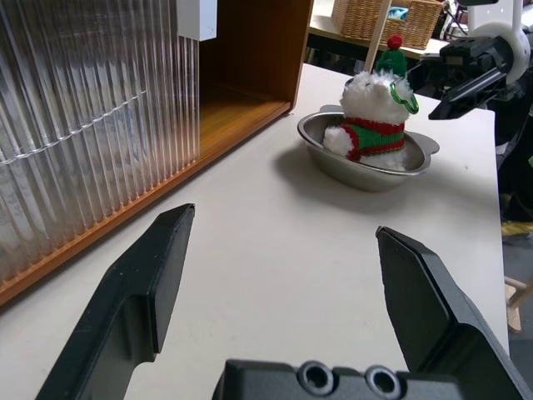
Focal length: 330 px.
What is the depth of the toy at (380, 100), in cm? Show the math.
Actual size ≈ 7.6 cm
Edges: (343, 93), (416, 107)
Size in the image = sqrt((416 - 343)^2 + (107 - 93)^2) = 74 px
Depth = focal length * actual size / size in the image = 330 * 7.6 / 74 = 33.9 cm
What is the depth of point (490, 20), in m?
0.313
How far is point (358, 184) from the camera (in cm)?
35.1
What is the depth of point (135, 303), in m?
0.067
